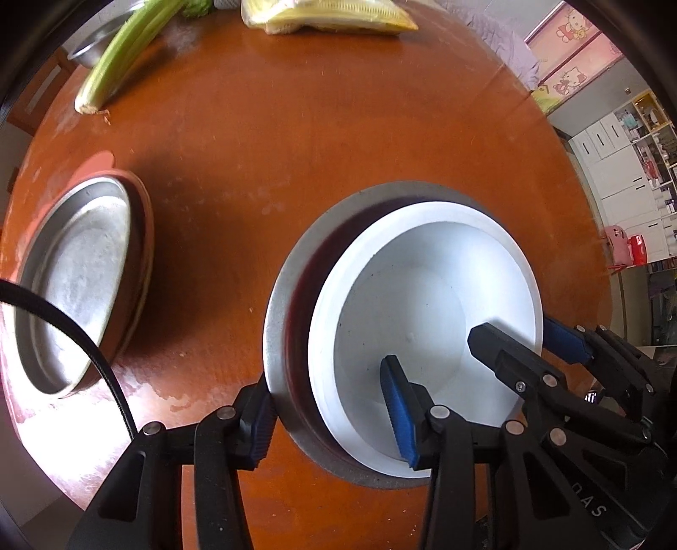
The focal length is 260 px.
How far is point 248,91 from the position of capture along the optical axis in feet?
0.532

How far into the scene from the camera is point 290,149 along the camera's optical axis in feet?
0.529

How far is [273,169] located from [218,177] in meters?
0.038

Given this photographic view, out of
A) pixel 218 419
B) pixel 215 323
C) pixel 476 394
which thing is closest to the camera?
pixel 218 419

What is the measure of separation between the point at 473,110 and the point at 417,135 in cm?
11.6

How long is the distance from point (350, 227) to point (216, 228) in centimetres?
9.3

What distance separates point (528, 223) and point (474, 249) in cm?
17.0

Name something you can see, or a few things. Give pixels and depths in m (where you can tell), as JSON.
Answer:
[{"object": "white bowl", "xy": [423, 296], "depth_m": 0.128}, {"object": "round orange table", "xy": [338, 140], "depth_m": 0.169}, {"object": "brown plate", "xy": [141, 236], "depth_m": 0.105}, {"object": "metal plate", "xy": [76, 279]}, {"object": "wide metal bowl", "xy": [275, 321], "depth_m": 0.095}, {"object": "yellow packet", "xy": [330, 16]}]

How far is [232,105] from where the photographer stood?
0.519 feet

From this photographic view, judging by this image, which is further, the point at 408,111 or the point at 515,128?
the point at 515,128

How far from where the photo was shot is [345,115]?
6.84 inches

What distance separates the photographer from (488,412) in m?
0.107

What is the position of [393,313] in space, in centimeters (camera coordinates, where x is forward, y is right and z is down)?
(12.7, 2.8, 0.9)

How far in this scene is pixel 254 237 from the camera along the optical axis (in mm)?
150

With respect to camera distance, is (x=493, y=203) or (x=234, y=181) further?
(x=493, y=203)

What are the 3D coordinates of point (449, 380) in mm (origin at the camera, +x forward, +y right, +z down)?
(130, 63, 47)

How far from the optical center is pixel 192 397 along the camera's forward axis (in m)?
0.131

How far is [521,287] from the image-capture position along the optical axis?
3.79 inches
